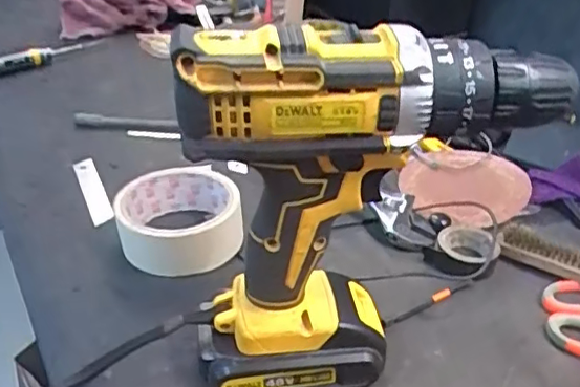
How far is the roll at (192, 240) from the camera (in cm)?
46.9
